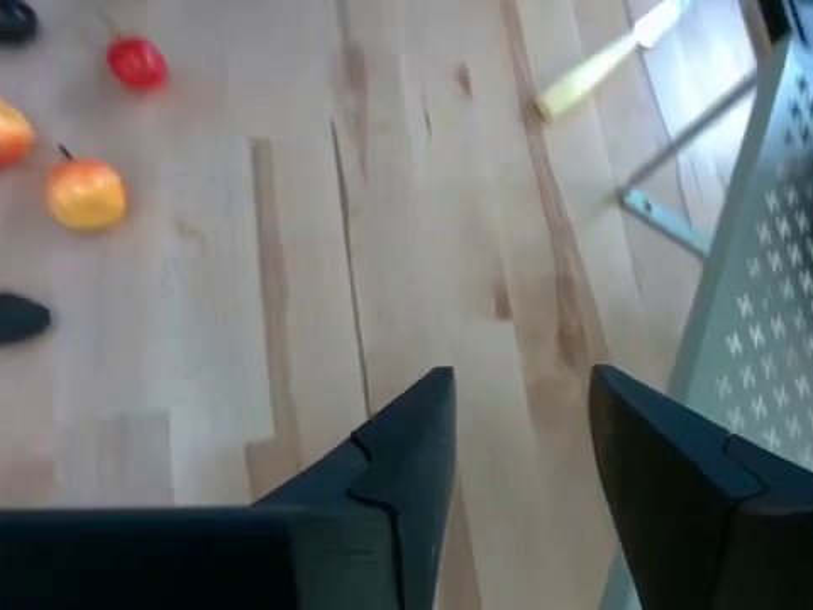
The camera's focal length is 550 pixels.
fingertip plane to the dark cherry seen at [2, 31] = 18 cm
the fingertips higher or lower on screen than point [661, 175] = lower
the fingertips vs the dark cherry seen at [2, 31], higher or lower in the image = lower
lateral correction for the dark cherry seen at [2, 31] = left
